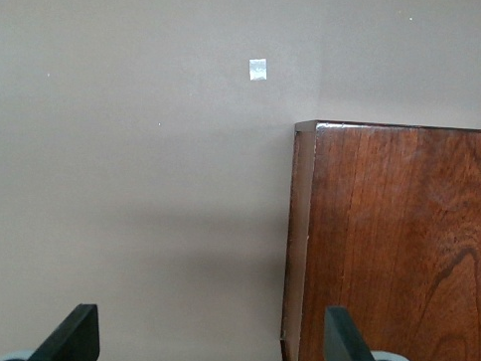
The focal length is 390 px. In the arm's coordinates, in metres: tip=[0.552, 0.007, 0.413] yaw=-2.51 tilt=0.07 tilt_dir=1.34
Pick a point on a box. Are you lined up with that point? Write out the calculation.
Box: pixel (423, 260)
Spot straight below the gripper: (245, 177)
Error right in the image ≈ 0.178 m
Error up in the image ≈ -0.052 m
Image right, in the arm's axes = (cos(yaw), sin(yaw)) = (cos(-2.51), sin(-2.51)) = (-0.807, -0.590)
Image up, in the arm's axes = (-sin(yaw), cos(yaw)) = (0.590, -0.807)
Move = error right · image right + error up · image up = 0.178 · (-0.807, -0.590) + (-0.052) · (0.590, -0.807) = (-0.174, -0.063) m
New position = tip + move = (0.552, 0.007) + (-0.174, -0.063) = (0.378, -0.056) m
Distance to move = √((-0.174)² + (-0.063)²) = 0.185 m
Lined up (within 0.02 m)? 0.185 ≥ 0.02, so no
